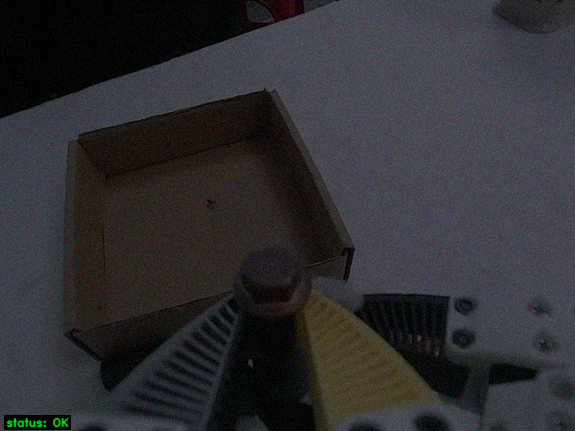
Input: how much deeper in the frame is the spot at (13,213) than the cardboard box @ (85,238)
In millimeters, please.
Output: 65
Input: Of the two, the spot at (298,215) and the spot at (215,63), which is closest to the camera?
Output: spot at (298,215)
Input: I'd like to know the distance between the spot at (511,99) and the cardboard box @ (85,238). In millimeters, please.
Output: 337
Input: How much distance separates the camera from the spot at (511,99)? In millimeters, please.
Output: 335
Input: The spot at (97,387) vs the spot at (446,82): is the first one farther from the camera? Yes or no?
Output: no
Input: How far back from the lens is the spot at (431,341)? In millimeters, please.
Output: 125
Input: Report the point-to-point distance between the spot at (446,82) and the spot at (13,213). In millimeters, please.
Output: 369
